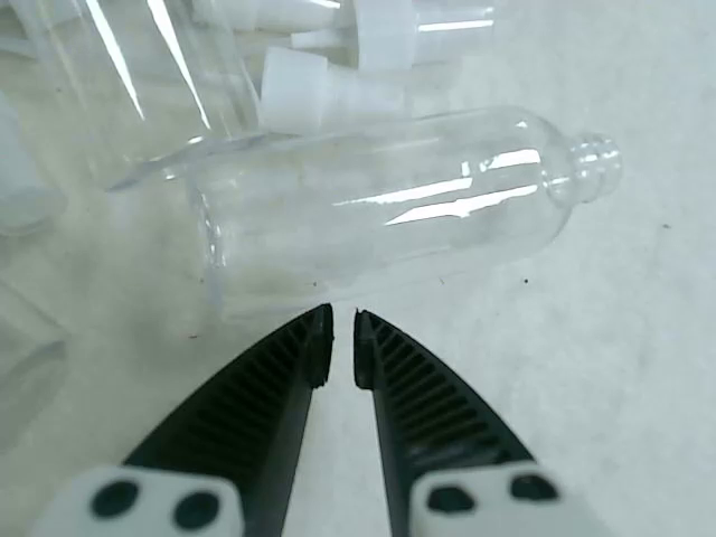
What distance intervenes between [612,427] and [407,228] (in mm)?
102

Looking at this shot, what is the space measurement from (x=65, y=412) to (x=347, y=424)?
0.083 metres

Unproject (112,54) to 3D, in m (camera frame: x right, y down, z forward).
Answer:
(-0.081, -0.068, 0.160)

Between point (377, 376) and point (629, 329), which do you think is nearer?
point (377, 376)

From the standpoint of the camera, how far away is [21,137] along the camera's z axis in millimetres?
151

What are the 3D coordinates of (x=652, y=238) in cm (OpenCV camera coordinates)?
(11.1, -1.2, 19.8)

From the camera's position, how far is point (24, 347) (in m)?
0.148

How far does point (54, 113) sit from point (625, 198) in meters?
0.201

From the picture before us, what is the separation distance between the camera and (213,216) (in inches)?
6.34

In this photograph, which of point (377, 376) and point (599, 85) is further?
point (599, 85)

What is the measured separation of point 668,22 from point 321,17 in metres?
0.147

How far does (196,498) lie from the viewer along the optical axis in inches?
2.94

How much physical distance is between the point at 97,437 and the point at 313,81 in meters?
0.123

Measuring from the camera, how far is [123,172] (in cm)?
15.9

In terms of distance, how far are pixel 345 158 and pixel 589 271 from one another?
10.1 cm

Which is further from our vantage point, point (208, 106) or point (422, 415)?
point (208, 106)

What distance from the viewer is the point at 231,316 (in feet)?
0.526

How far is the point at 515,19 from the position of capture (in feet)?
0.641

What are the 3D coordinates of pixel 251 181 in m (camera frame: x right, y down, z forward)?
(-0.038, -0.029, 0.165)

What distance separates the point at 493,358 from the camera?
7.08 inches

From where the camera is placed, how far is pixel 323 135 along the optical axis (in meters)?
0.173
